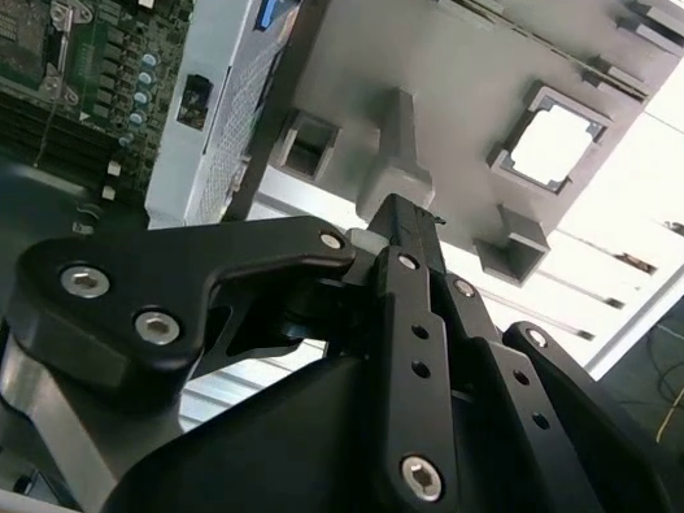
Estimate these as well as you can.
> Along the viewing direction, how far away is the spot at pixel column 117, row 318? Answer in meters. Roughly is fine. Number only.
0.07
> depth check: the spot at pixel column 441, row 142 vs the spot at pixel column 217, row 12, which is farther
spot at pixel column 441, row 142
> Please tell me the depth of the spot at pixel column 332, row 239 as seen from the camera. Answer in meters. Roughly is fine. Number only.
0.11
